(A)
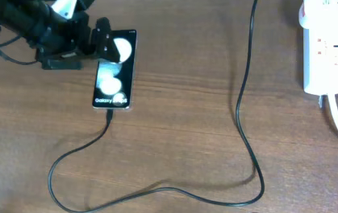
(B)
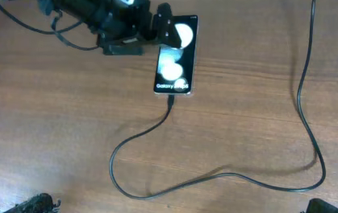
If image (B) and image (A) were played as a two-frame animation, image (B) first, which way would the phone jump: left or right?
Left
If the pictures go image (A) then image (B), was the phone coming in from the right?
No
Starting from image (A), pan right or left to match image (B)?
Left
